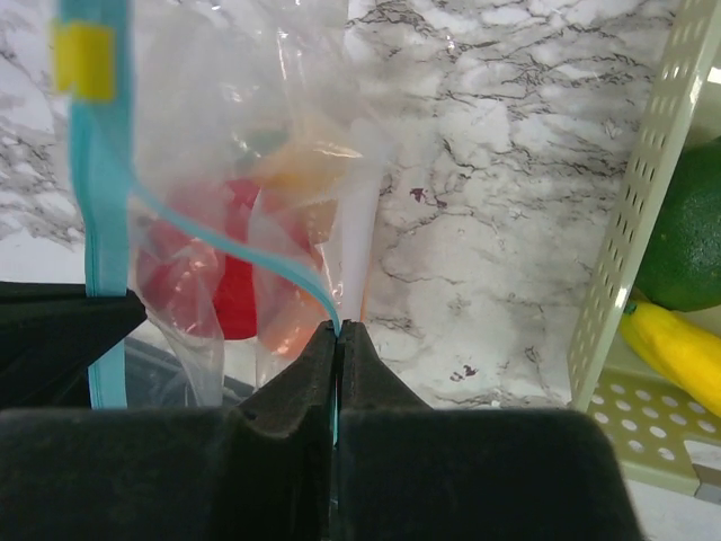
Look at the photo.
Operator: Along the viewing direction, how far away is pixel (669, 82)?
Robot: About 7.7 in
Operator: Along the viewing direction, how far away is pixel (640, 44)?
Robot: About 8.9 in
Operator: Along the viewing direction, how far away is pixel (614, 98)?
Robot: About 9.4 in
